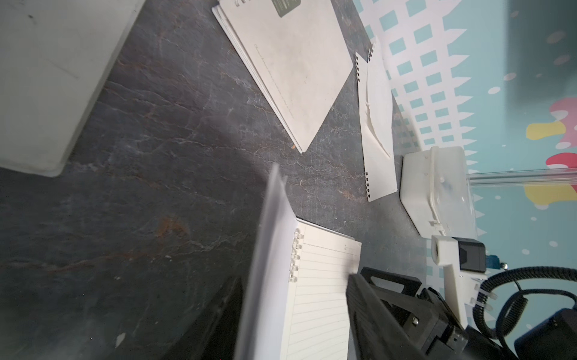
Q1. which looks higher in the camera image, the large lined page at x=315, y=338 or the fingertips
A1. the fingertips

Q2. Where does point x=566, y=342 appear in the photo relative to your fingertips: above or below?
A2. below

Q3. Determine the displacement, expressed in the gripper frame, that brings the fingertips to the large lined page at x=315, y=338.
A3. right 2.8 cm, down 17.4 cm, forward 6.5 cm

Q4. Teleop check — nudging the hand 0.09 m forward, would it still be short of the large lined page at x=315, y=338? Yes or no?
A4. no

